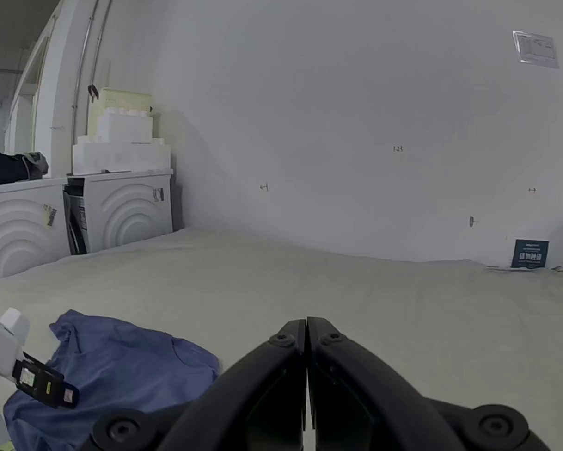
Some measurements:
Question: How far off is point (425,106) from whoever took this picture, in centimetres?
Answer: That's 90.0cm.

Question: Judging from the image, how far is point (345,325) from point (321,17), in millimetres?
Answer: Just about 1320mm.

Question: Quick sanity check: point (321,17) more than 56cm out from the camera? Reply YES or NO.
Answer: YES

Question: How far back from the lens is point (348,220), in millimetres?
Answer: Its depth is about 1157mm.

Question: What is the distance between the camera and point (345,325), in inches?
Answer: 22.9in or so.

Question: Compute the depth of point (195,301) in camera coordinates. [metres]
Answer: I'd estimate 0.692m.

